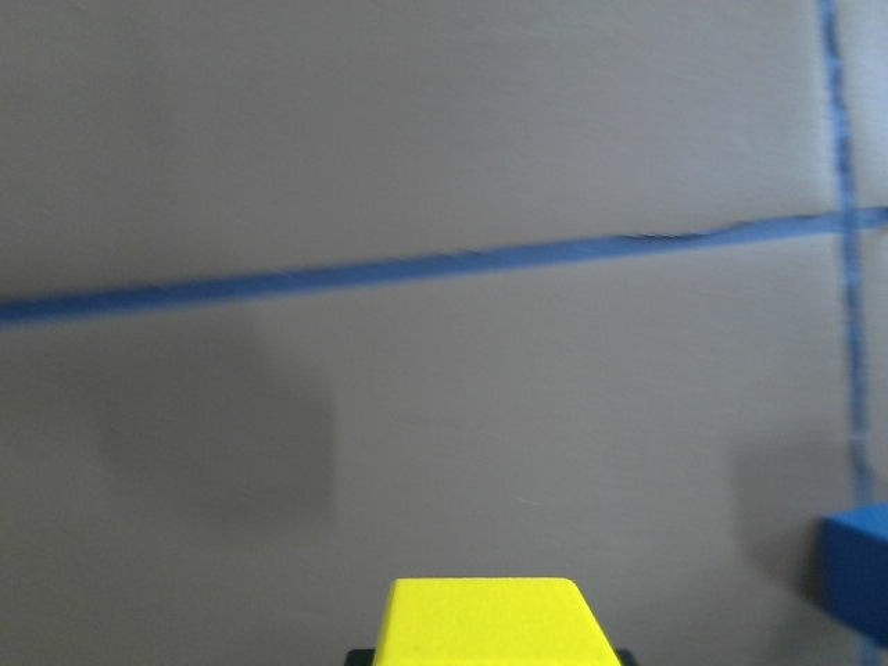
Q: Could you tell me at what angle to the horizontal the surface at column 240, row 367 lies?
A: 0 deg
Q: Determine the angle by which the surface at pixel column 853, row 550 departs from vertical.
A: 13 deg
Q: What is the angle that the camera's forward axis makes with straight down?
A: 12 deg
